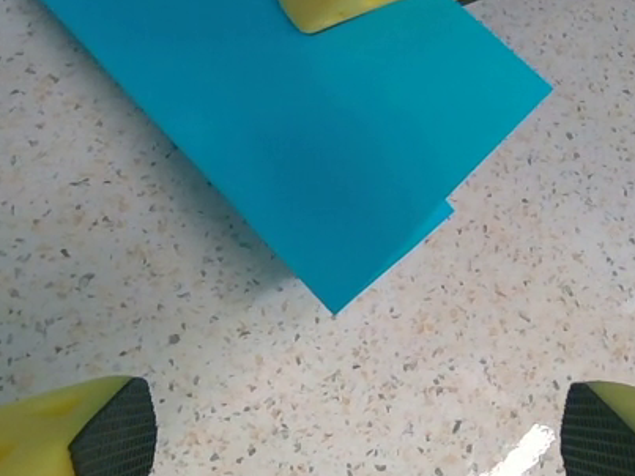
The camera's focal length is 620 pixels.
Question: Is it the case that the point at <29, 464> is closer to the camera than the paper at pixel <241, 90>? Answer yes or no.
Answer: yes

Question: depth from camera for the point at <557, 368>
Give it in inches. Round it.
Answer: approximately 10 inches

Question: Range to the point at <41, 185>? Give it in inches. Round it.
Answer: approximately 9 inches

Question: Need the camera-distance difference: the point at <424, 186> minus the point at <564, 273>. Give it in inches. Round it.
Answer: approximately -4 inches

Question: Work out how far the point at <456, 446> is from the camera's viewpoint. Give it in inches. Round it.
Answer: approximately 9 inches

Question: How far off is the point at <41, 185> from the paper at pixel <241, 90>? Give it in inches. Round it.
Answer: approximately 3 inches

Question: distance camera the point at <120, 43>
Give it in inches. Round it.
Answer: approximately 8 inches

